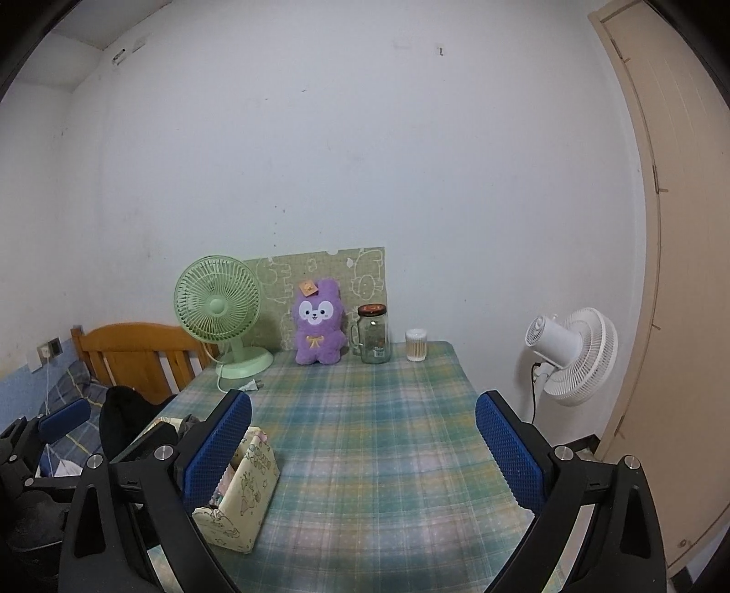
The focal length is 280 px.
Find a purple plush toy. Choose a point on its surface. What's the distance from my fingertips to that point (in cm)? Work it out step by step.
Where the fingertips would meet: pixel (365, 391), depth ~ 12.9 cm
Purple plush toy: pixel (318, 314), depth ~ 71.6 cm
Forward = object depth - fingertip depth = 71.6 - 12.9 = 58.7 cm
Right of the fingertips ~ -11.5 cm
Down from the fingertips ~ -3.6 cm
Total distance = sqrt(forward**2 + right**2 + down**2) = sqrt(58.7**2 + (-11.5)**2 + (-3.6)**2) = 59.9 cm
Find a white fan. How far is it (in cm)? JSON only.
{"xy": [579, 349], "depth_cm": 59.1}
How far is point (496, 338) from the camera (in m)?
0.811
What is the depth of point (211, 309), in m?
0.571
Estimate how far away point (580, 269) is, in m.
0.735
